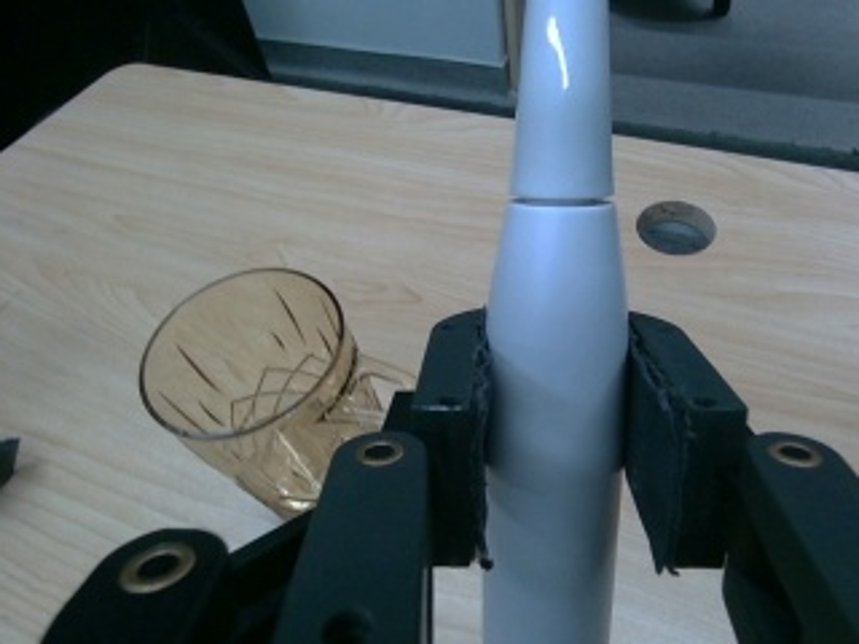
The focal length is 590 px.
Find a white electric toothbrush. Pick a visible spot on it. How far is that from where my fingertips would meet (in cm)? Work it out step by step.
Where the fingertips would meet: at (547, 355), depth ~ 11.2 cm
White electric toothbrush: at (559, 309), depth ~ 8.5 cm
Forward = object depth - fingertip depth = 8.5 - 11.2 = -2.7 cm
Right of the fingertips ~ 0.0 cm
Down from the fingertips ~ -0.8 cm
Distance = sqrt(forward**2 + right**2 + down**2) = sqrt((-2.7)**2 + 0.0**2 + (-0.8)**2) = 2.8 cm
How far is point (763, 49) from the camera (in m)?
1.457
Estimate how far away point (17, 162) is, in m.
0.475
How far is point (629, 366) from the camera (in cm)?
9.3
